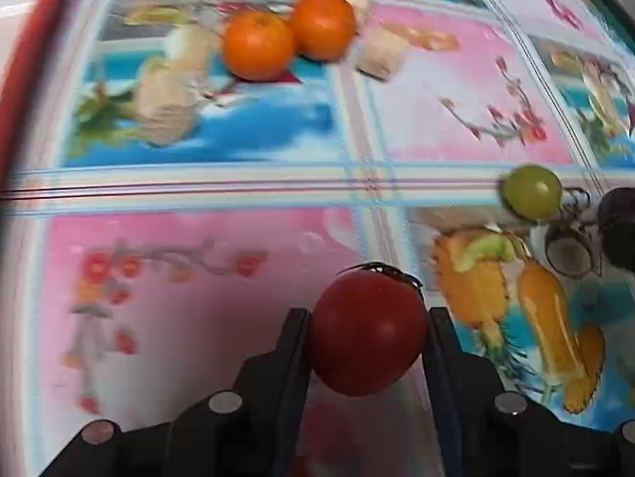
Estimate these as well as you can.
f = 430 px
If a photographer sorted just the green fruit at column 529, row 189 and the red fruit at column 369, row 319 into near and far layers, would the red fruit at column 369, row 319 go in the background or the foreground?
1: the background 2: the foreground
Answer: 2
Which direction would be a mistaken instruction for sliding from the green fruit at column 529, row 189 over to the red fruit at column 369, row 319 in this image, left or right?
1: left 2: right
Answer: 2
